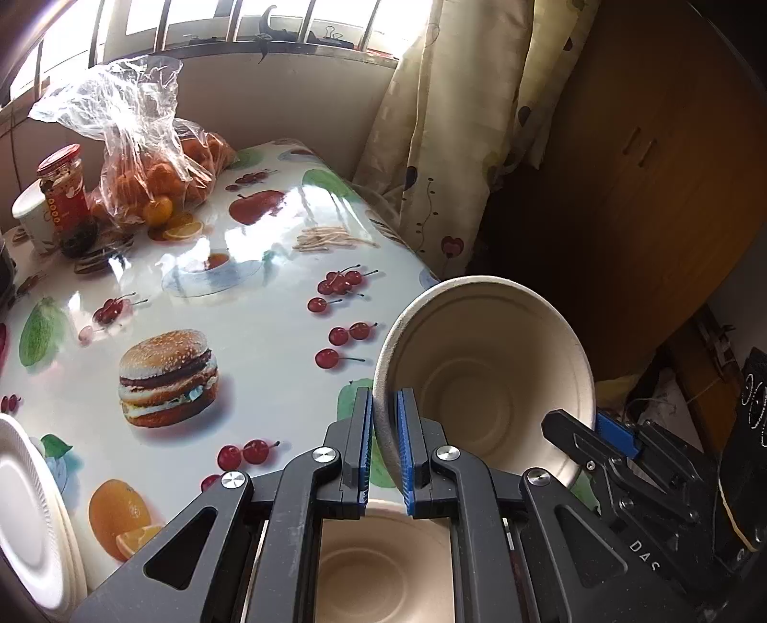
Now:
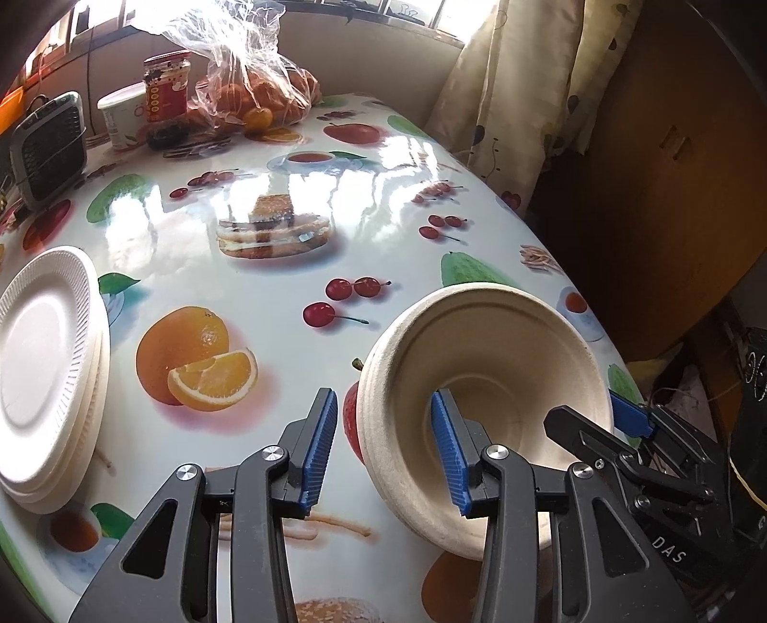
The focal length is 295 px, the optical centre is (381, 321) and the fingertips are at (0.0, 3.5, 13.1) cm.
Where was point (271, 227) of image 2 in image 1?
[163, 383]
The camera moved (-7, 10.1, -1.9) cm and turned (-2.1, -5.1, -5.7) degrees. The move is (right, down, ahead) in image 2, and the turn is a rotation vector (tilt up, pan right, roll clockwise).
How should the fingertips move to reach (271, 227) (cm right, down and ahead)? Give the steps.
In image 1: (163, 383)
Lens distortion: too large to triangulate
Depth ≈ 21.8 cm
Right of the camera ≈ -8.9 cm
Down from the camera ≈ -7.6 cm
From the fingertips = (right, down, depth) - fingertips = (-8.9, -7.6, 21.8) - (0.0, 3.5, 13.1) = (-8.9, -11.1, 8.7) cm
Between the fingers? no
